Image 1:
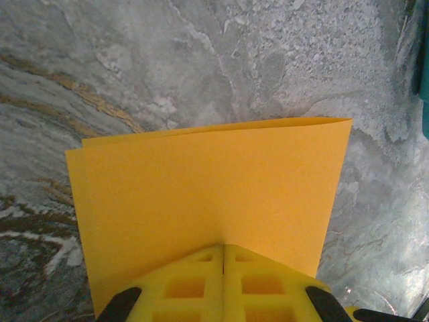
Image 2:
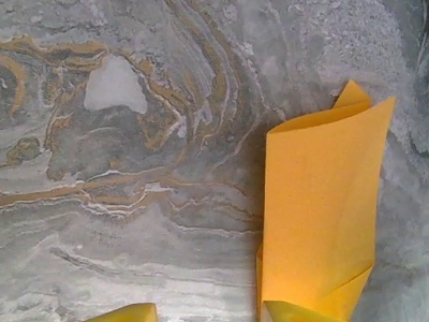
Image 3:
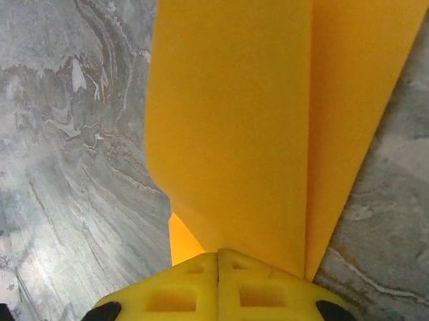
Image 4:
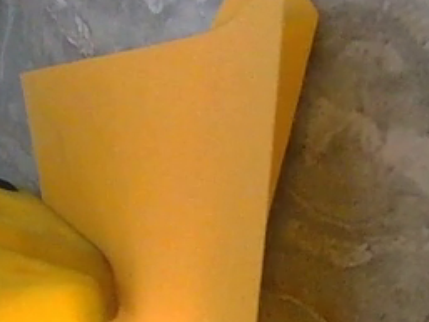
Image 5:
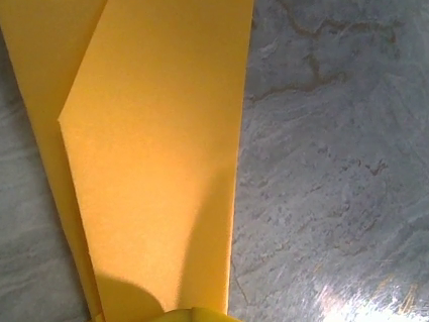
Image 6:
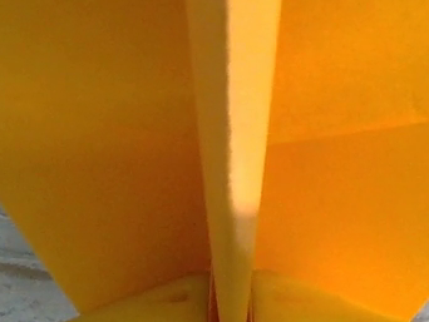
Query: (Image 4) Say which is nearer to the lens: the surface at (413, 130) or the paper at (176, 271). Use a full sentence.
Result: The surface at (413, 130) and the paper at (176, 271) differ in depth, and the closer of them is the surface at (413, 130).
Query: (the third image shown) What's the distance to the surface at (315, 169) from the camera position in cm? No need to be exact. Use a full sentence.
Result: The surface at (315, 169) sits 7 cm from the camera.
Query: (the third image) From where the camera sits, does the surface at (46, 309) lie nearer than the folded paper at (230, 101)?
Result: No.
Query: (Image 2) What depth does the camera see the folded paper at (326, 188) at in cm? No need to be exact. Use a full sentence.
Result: The folded paper at (326, 188) sits 20 cm from the camera.
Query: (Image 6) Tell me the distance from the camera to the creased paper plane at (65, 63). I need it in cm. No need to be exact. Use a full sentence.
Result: The estimated depth of the creased paper plane at (65, 63) from the camera is 7 cm.
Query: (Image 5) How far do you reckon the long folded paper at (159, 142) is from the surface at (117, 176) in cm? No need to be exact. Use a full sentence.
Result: The straight-line distance between the long folded paper at (159, 142) and the surface at (117, 176) is 1 cm.
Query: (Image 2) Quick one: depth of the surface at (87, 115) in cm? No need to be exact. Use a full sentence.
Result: The depth of the surface at (87, 115) is 13 cm.
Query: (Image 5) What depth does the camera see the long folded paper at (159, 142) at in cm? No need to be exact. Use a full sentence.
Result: The camera depth at the long folded paper at (159, 142) is 8 cm.
